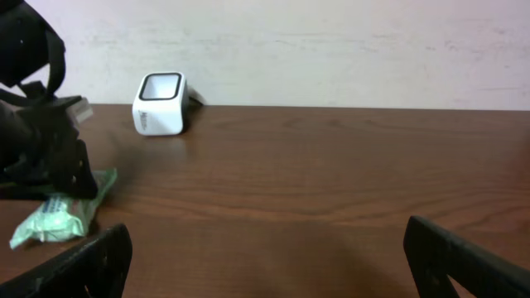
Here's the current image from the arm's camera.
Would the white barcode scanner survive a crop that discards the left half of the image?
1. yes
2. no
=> 2
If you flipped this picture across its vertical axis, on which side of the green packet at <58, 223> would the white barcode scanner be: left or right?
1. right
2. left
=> 2
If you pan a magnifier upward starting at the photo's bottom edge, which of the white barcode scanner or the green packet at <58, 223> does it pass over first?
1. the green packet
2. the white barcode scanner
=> 1
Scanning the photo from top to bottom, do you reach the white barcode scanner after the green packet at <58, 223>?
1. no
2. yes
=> 1
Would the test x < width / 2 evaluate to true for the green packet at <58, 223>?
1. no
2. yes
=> 2
